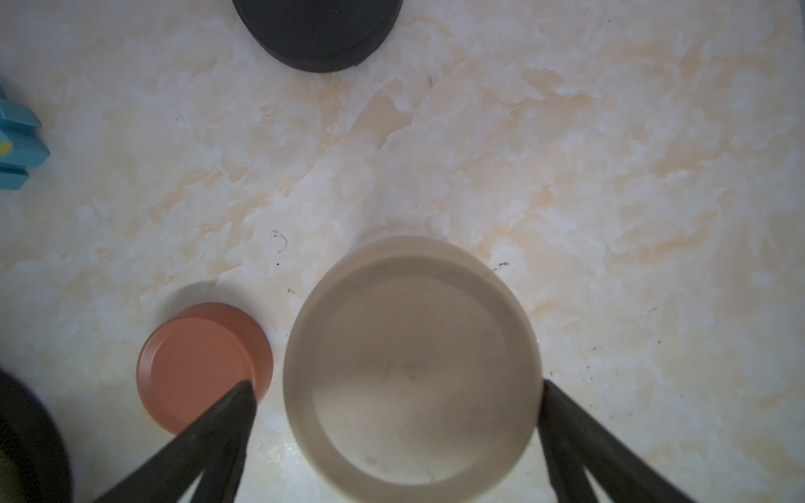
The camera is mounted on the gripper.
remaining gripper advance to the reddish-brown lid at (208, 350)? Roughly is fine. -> Around 7 cm forward.
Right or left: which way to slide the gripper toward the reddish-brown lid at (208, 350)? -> Looks like left.
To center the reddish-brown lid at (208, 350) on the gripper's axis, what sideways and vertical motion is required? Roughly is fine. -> Go 12 cm left and 5 cm down.
